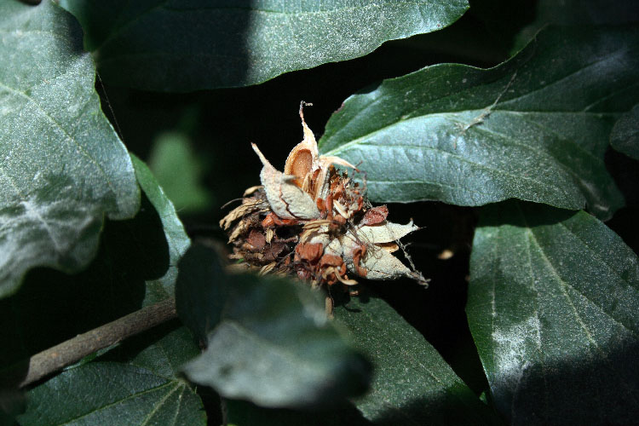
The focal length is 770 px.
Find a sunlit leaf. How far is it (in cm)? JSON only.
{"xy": [498, 124], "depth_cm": 20.3}
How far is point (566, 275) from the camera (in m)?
0.198
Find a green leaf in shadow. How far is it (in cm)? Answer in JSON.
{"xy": [264, 338], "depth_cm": 14.7}
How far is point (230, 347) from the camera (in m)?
0.151
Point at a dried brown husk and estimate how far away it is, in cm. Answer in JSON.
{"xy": [315, 223], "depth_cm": 17.8}
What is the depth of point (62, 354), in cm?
17.3
